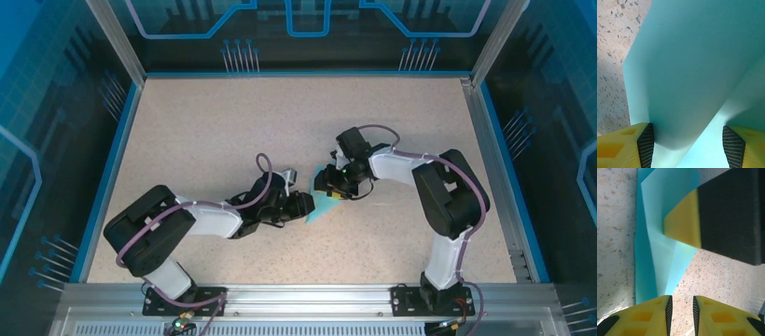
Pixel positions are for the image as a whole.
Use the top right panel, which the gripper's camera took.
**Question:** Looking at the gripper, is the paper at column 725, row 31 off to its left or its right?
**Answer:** right

